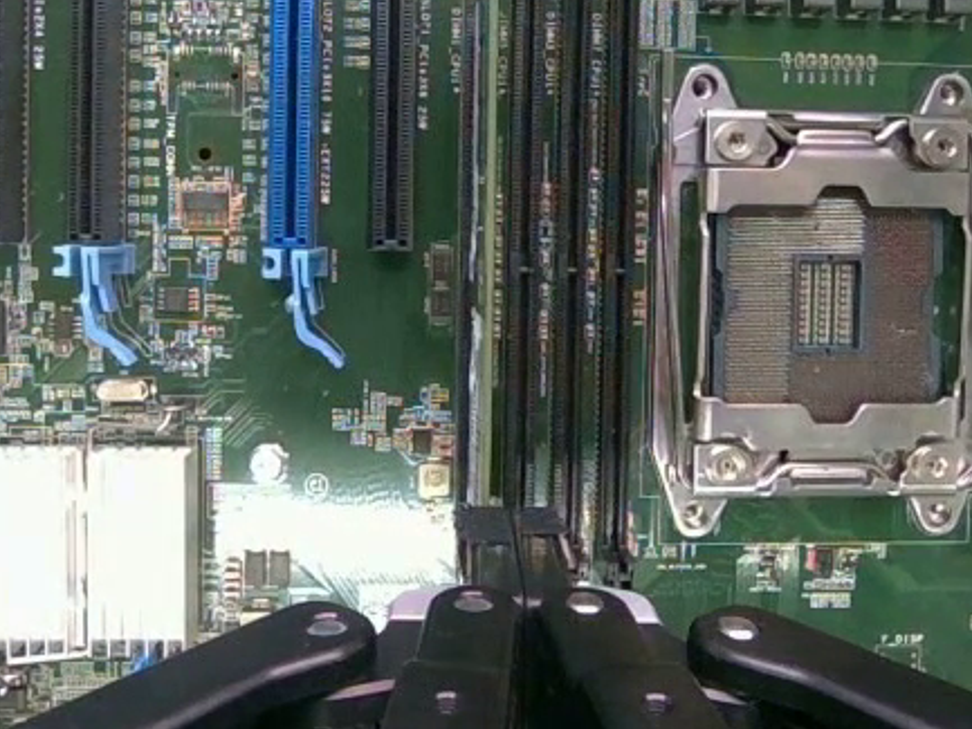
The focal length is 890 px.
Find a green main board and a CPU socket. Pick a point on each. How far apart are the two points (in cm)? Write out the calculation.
Green main board: at (358, 508), depth ≈ 19.3 cm
CPU socket: at (827, 321), depth ≈ 19.5 cm
Gap across the image ≈ 11.1 cm
Depth gap = 19.5 - 19.3 = 0.2 cm
Distance = sqrt(gap across the image^2 + depth gap^2) = sqrt(11.1^2 + 0.2^2) = 11.1 cm
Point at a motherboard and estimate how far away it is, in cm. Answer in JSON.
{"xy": [324, 131], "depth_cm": 19.1}
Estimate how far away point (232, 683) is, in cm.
8.6
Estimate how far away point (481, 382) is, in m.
0.191
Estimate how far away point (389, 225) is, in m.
0.189
